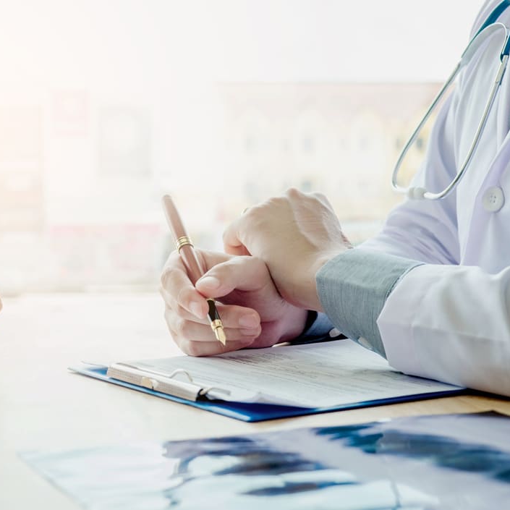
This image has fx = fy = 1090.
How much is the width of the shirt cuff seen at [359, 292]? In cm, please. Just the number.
7.7
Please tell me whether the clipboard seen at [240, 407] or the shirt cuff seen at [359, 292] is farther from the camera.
shirt cuff
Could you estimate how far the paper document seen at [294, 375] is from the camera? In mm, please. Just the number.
911
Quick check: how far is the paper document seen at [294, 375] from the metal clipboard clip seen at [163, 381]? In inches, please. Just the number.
4.7
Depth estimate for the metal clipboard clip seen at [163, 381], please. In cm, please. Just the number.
86.9
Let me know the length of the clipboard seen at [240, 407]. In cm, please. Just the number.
29.0
